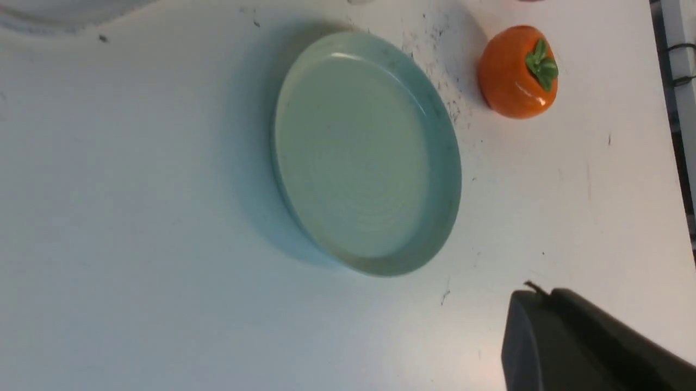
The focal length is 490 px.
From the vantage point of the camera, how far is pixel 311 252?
0.343m

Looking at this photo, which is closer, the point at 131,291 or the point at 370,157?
the point at 131,291

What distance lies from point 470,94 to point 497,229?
14.2cm

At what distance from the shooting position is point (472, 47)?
1.695ft

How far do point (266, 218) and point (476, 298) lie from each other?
23.6 cm

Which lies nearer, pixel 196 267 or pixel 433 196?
pixel 196 267

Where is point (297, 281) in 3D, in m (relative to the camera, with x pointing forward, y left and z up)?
(0.333, 0.037, -0.054)

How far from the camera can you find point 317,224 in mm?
336

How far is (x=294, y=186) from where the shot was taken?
0.330 metres

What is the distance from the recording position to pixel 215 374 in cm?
28.7

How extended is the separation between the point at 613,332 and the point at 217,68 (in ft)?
0.916

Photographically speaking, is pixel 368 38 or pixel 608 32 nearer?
pixel 368 38

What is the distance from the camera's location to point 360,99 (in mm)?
385

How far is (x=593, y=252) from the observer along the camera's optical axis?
2.095ft

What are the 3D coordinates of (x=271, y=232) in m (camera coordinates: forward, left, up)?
(0.324, 0.053, -0.021)

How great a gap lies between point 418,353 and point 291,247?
0.149 metres

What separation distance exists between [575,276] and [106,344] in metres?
0.523

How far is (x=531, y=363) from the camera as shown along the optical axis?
3.71 inches

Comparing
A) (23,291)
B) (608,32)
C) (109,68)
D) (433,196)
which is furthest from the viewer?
(608,32)

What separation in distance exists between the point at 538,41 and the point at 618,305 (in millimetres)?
398

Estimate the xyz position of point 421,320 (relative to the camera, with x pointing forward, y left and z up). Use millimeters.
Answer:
(409, -59, -99)

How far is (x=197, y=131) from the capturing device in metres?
0.299

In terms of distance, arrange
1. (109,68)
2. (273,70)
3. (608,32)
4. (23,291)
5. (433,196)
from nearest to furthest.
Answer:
(23,291) < (109,68) < (273,70) < (433,196) < (608,32)
